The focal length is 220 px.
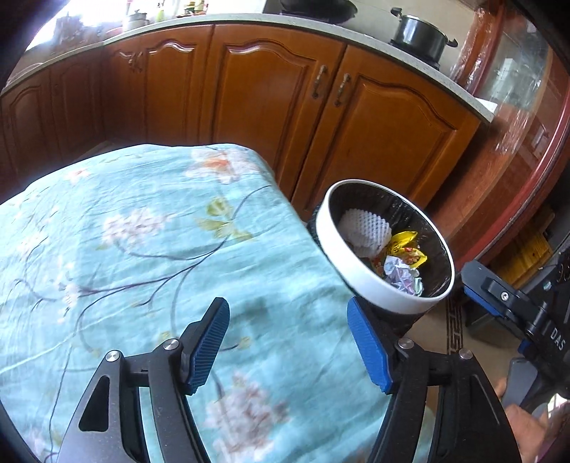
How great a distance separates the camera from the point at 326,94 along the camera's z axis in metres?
0.577

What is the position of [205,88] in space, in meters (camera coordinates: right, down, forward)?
(-0.328, -0.616, 0.696)

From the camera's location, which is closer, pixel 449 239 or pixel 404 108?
pixel 404 108

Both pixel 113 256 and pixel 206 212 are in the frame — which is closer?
pixel 113 256

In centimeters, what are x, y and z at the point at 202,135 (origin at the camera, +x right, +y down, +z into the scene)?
(-37.5, -47.2, 85.5)

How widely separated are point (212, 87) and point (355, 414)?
989 mm

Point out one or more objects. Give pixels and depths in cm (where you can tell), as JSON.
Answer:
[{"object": "dark pot", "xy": [420, 36]}, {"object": "table", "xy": [149, 249], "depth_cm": 19.4}, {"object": "light blue floral cloth", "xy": [107, 221], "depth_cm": 19.8}]

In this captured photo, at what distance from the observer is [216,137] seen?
83.7cm

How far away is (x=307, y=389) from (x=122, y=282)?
186 mm

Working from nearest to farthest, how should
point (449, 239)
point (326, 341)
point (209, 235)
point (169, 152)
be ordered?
point (326, 341), point (209, 235), point (169, 152), point (449, 239)

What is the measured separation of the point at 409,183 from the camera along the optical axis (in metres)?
0.661

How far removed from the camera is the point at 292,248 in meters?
0.238

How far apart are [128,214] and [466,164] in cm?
95.4

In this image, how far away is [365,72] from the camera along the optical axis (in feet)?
1.584

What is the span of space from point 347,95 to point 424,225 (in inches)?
19.17

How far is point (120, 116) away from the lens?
94.5 centimetres

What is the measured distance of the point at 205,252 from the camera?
0.210m

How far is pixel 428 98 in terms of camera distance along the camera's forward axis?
454 millimetres
